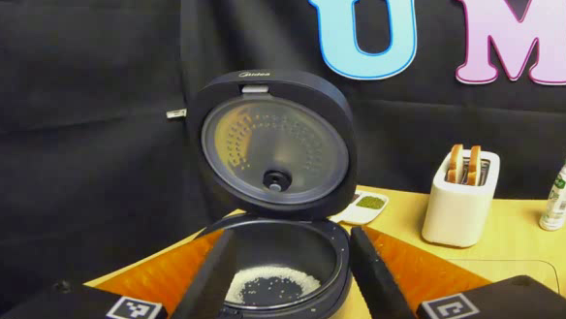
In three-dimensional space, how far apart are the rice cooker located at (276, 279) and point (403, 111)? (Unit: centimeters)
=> 60.9
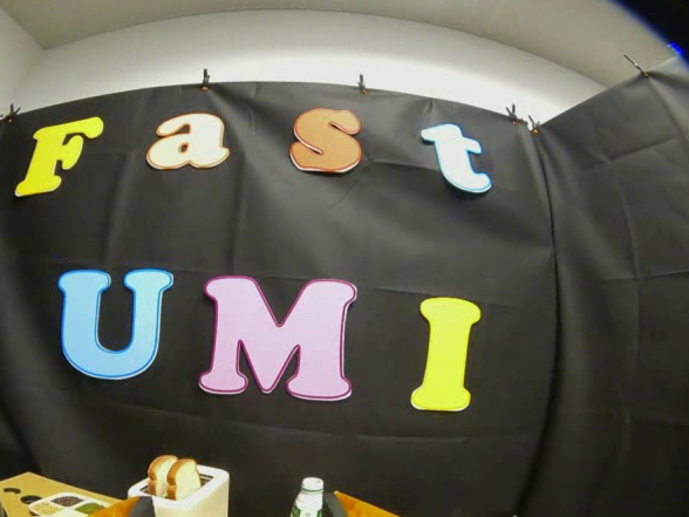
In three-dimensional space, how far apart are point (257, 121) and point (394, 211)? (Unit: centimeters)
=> 47.1
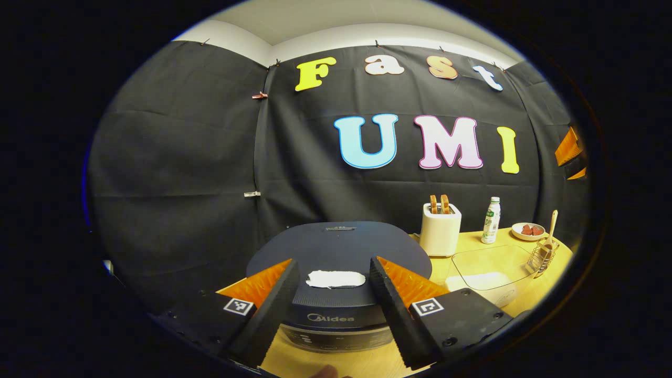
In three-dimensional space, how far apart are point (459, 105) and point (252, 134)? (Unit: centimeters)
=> 120.9
